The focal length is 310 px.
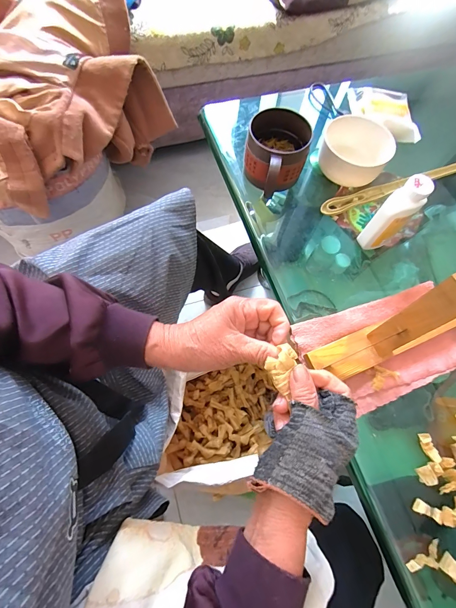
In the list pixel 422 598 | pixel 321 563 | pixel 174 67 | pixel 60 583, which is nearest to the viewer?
pixel 60 583

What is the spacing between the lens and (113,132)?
668mm

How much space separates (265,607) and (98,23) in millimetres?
980

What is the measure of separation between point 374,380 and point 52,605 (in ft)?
1.17

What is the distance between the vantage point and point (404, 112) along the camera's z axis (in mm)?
544

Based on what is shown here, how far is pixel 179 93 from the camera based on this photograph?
0.88 meters

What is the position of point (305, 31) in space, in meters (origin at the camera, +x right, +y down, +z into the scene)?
(0.209, -0.732, 0.824)

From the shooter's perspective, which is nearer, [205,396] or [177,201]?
[177,201]

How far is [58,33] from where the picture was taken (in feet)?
2.07

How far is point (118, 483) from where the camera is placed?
33.8cm

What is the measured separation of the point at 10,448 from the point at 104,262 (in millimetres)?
275

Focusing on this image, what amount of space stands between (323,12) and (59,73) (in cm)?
69.6

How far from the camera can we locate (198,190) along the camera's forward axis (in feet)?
3.56

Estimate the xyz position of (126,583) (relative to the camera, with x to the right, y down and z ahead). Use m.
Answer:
(-0.096, 0.265, 0.290)

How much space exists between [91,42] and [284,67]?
532mm

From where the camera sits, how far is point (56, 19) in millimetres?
631

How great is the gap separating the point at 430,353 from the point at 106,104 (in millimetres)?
752

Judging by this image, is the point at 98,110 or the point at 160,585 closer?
the point at 160,585

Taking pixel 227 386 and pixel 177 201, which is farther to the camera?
pixel 227 386

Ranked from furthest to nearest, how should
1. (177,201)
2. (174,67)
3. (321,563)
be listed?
(174,67) > (177,201) > (321,563)

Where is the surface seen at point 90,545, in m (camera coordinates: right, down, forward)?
(-0.143, 0.251, 0.318)

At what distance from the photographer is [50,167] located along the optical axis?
1.951ft

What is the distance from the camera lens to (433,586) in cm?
58.3
